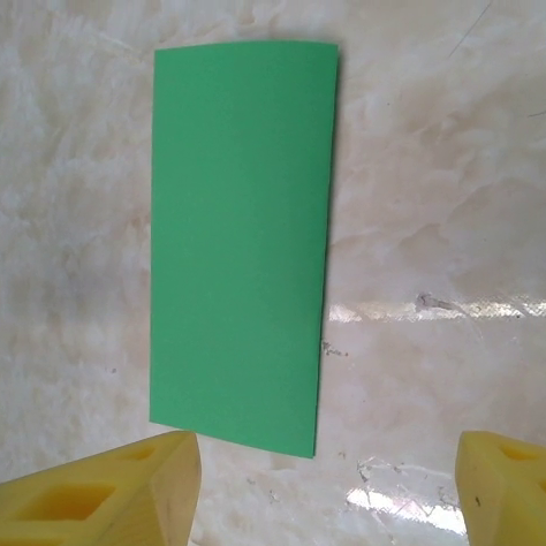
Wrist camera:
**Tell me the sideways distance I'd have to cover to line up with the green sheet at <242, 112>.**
The TCP must translate sideways to align with the green sheet at <242, 112>, by 1.6in to the left.

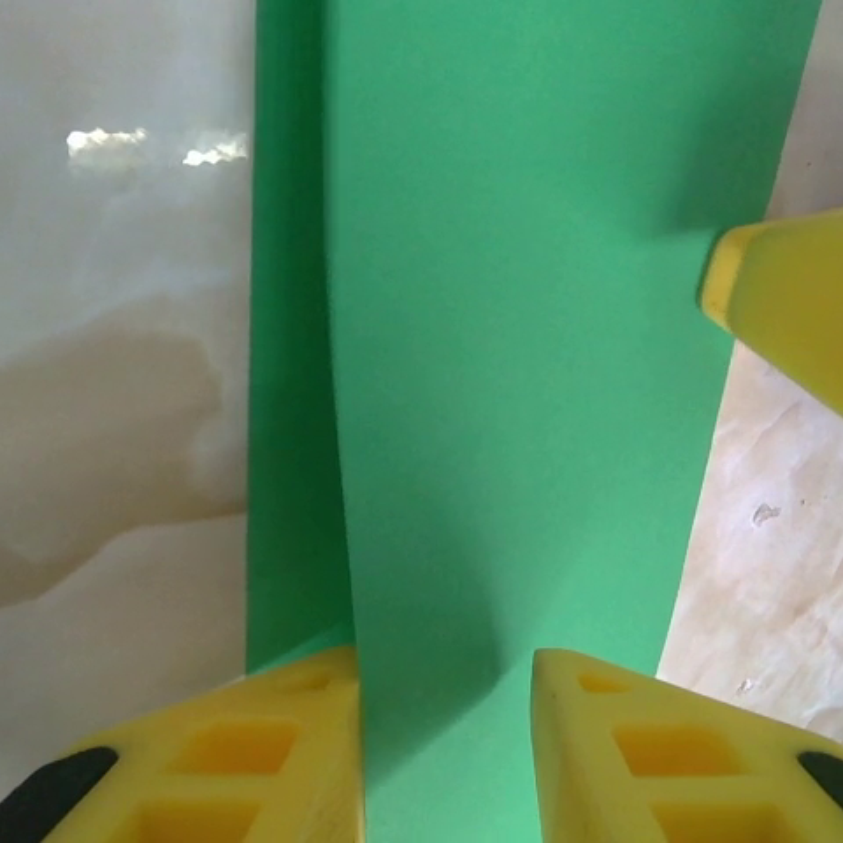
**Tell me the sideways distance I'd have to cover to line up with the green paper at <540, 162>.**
The TCP must translate sideways to align with the green paper at <540, 162>, by 0.4in to the right.

